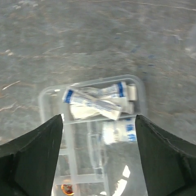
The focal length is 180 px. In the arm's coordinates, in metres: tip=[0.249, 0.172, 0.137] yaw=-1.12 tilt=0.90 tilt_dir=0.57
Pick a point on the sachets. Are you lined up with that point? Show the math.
Sachets: pixel (95, 102)
Spot straight below the gripper: (109, 110)
Gap right in the image ≈ -0.020 m
Gap up in the image ≈ 0.011 m
Image right, in the arm's axes = (cos(yaw), sin(yaw)) = (cos(-1.12), sin(-1.12)) = (0.436, -0.900)
Image up, in the arm's axes = (-sin(yaw), cos(yaw)) = (0.900, 0.436)
Move = gap right · image right + gap up · image up = -0.020 · (0.436, -0.900) + 0.011 · (0.900, 0.436) = (0.001, 0.023) m
Target = tip + move = (0.249, 0.172) + (0.001, 0.023) = (0.250, 0.195) m
Length of the move = √(0.001² + 0.023²) = 0.023 m
Lined up (within 0.02 m)? 0.023 ≥ 0.02, so no
